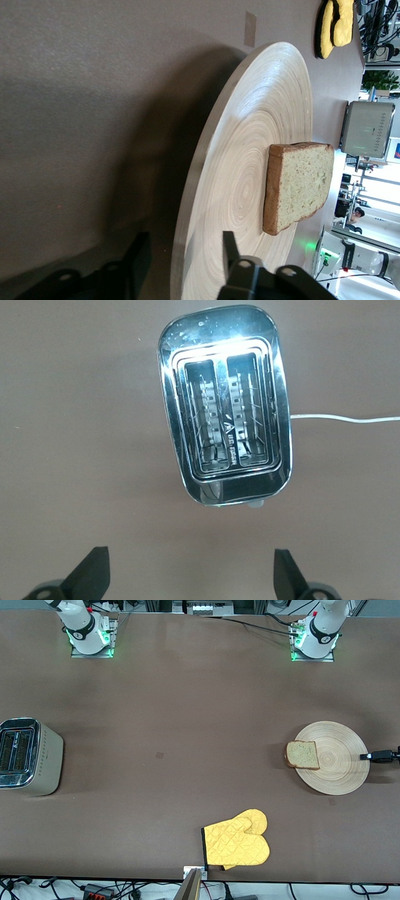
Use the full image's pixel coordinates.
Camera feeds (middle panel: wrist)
width of the toaster near <225, 435> (millimeters)? Just the number.
152
Report the longest visible dimension of the toaster near <225, 435>. Report lengths in millimeters. Just the number.
246
The toaster near <225, 435> — depth (millimeters)? Just the number.
364
